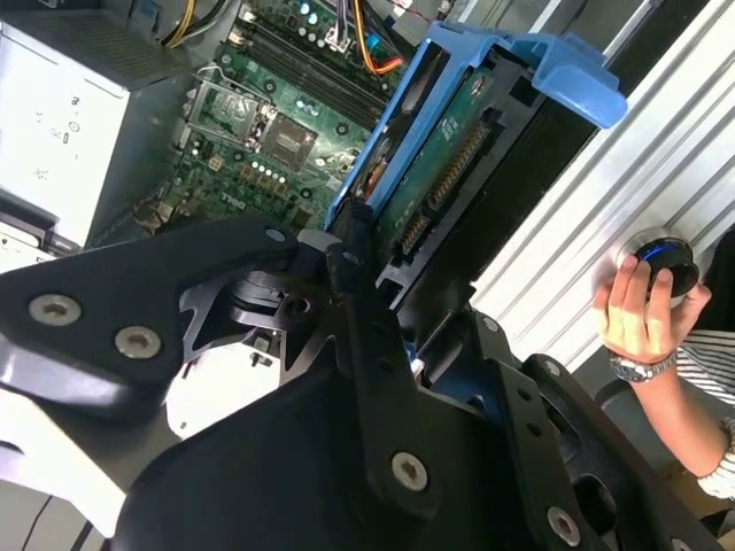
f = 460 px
<question>Tell me how far into the scene the surface at <224, 178> sits, measured from the camera. A rough figure will do.</question>
<answer>Maybe 46 centimeters.</answer>
<question>Tell me the distance from the camera to the surface at <69, 181>. A rough figure will do.</question>
<answer>It's 31 centimeters away.</answer>
<question>Tell me the depth offset from the surface at <52, 465> to the surface at <519, 84>. A rough figure will do.</question>
<answer>Roughly 4 centimeters farther from the camera.</answer>
<question>From the viewpoint of this shot, is the surface at <402, 233> under 5.4 centimeters away?</question>
<answer>no</answer>
<question>The surface at <93, 361> vs the surface at <389, 137>, which is nearer the lens?</question>
<answer>That would be the surface at <93, 361>.</answer>
<question>Distance of the surface at <69, 181> relative to the surface at <389, 137>? A rough figure will do.</question>
<answer>About 25 centimeters.</answer>
